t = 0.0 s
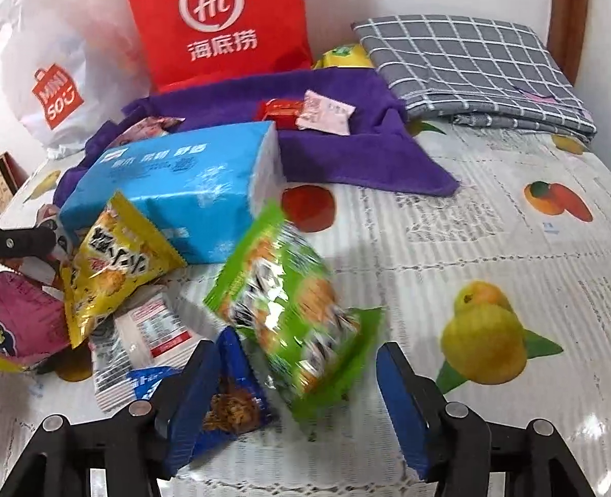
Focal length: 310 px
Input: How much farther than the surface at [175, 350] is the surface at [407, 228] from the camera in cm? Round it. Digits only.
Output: 6
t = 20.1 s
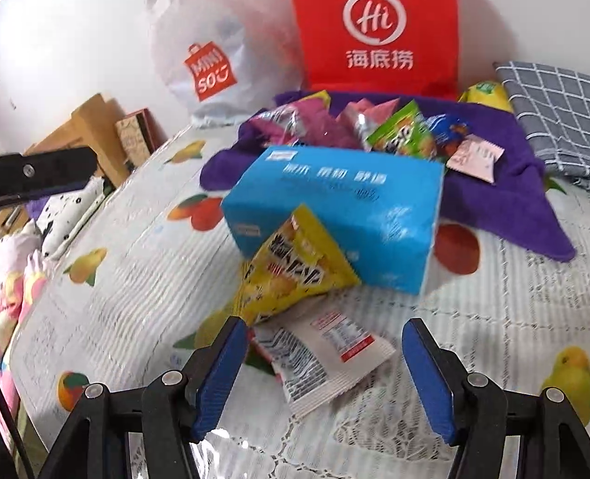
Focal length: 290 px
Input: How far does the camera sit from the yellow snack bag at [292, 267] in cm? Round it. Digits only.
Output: 17
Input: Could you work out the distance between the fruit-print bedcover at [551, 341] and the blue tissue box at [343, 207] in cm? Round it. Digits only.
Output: 18
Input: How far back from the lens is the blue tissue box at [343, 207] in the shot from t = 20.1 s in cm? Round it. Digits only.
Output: 18
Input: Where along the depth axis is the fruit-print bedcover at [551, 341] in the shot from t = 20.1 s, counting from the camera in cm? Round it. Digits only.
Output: 13
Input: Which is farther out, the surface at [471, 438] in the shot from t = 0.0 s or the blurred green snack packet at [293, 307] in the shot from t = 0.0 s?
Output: blurred green snack packet at [293, 307] in the shot from t = 0.0 s
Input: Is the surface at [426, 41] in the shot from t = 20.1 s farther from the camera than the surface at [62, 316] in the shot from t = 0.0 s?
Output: yep
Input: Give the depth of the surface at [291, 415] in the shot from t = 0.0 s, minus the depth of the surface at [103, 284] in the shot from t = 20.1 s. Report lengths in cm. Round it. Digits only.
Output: -14
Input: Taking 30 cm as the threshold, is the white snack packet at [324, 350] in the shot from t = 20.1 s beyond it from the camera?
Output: nope
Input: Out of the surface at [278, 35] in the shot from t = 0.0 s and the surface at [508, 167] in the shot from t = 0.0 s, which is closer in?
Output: surface at [508, 167] in the shot from t = 0.0 s
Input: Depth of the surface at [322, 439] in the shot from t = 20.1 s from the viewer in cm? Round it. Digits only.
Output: 13
